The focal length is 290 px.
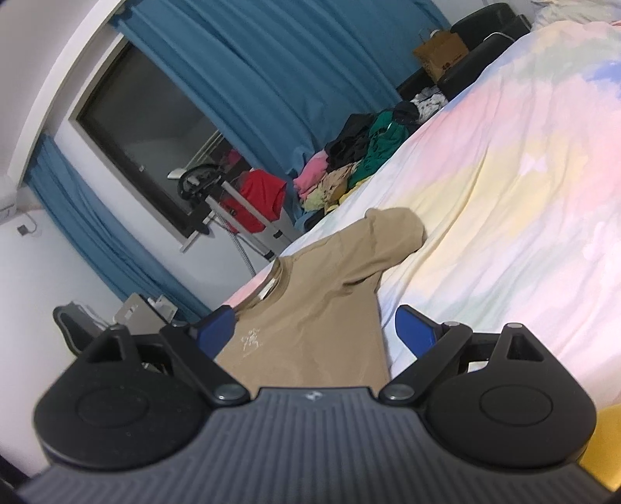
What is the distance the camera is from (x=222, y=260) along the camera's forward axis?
1.943 metres

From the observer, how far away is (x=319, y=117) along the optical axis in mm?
1604

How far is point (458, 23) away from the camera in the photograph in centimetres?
113.2

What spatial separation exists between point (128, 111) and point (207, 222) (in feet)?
3.505

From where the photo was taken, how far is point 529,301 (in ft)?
0.693

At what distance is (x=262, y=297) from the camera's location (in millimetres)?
653

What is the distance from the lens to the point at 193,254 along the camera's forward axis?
1.925m

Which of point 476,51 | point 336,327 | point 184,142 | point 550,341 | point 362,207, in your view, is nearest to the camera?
point 550,341

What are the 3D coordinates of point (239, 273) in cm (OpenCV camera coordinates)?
(-53.1, 23.1, 197.0)

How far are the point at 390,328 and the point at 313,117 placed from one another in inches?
59.83

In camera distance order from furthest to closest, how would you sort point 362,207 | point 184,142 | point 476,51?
point 184,142, point 476,51, point 362,207

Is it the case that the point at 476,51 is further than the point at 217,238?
No

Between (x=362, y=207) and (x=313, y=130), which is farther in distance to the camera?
(x=313, y=130)

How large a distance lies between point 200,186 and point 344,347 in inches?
42.08

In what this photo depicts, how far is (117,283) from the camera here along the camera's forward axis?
1820mm

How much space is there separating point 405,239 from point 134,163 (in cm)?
206.6

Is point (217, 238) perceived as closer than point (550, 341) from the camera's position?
No

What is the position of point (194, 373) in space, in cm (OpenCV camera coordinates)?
(-3.0, 3.4, 6.3)

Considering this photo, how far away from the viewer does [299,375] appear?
37.1 centimetres

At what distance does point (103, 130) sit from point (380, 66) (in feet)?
6.669

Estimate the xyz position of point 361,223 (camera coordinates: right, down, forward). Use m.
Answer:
(0.087, -0.032, 0.537)

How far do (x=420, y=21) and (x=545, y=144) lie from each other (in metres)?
1.685

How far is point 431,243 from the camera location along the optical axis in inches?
15.01
